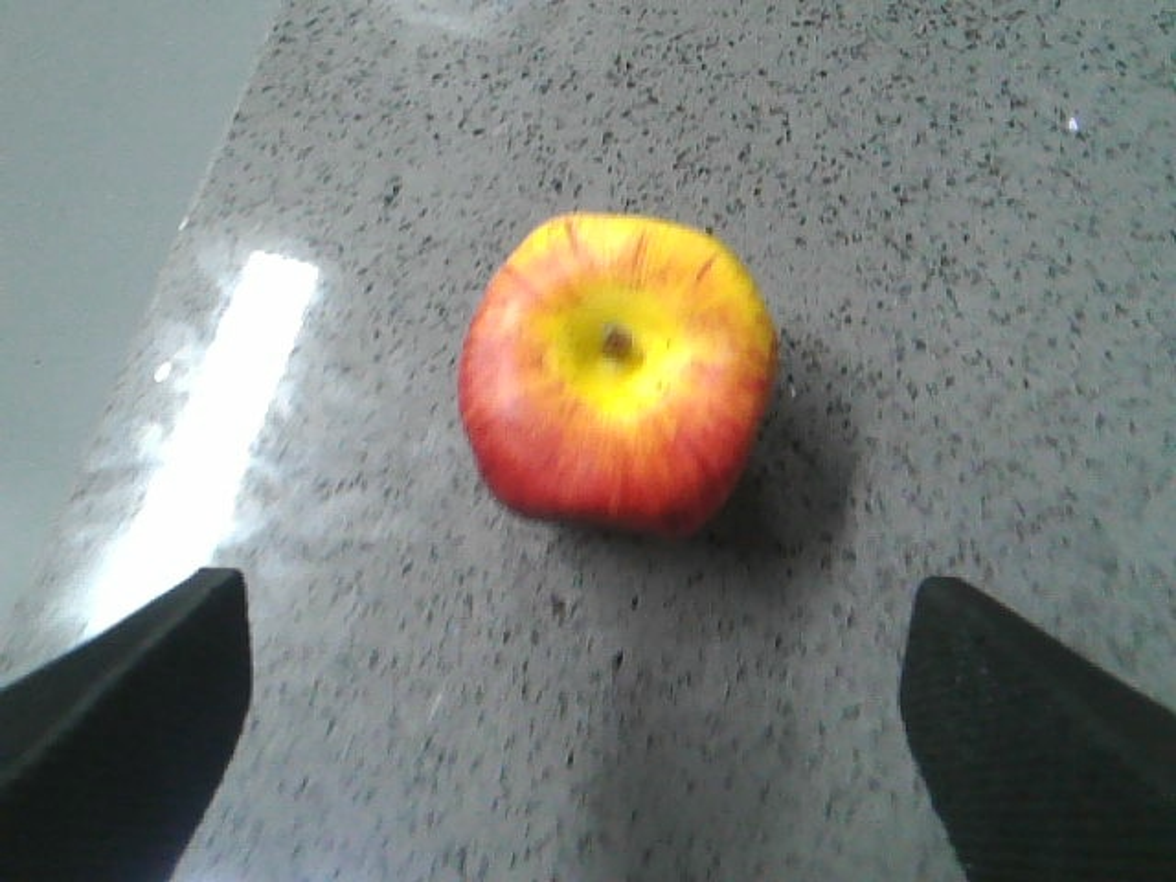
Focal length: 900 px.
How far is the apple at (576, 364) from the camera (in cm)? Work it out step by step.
Actual span ≈ 6.2 cm
Edges: (463, 349), (771, 392)
Apparent span = sqrt((771 - 463)^2 + (392 - 349)^2) = 311 px
Depth = focal length * actual span / apparent span = 900 * 6.2 / 311 = 17.9 cm
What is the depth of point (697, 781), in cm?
21.6
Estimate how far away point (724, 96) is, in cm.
26.8
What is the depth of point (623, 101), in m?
0.268
